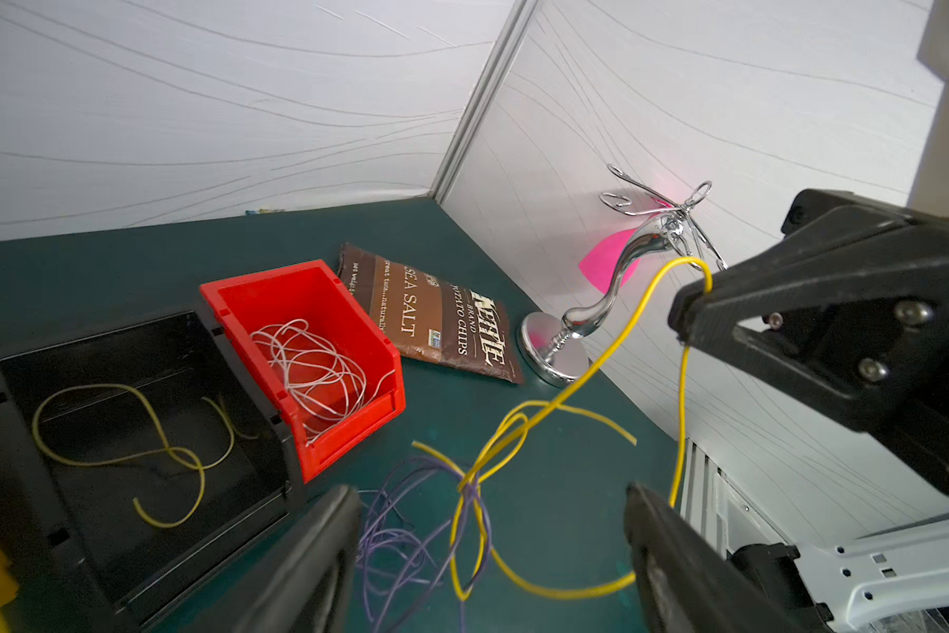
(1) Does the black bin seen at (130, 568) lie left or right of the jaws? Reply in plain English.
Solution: The black bin seen at (130, 568) is positioned to the gripper's left.
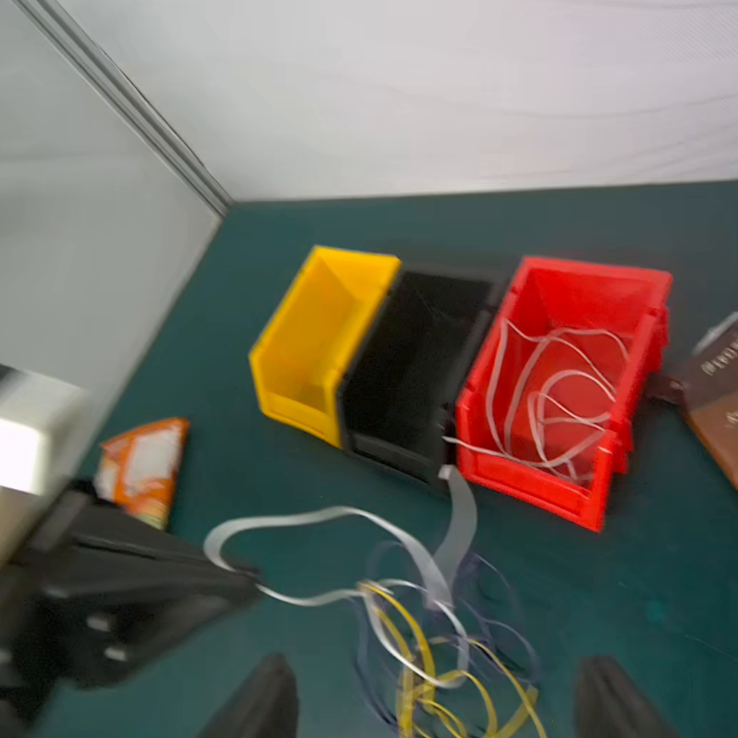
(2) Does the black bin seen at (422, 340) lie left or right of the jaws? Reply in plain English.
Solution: The black bin seen at (422, 340) is positioned to the gripper's left.
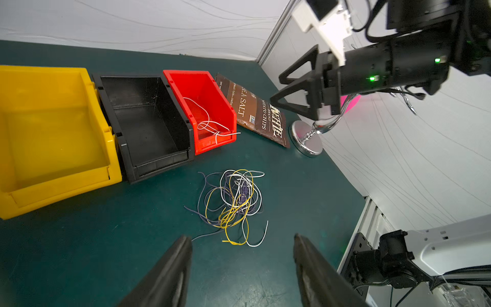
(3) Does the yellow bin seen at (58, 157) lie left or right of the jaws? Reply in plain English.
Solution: The yellow bin seen at (58, 157) is positioned to the gripper's left.
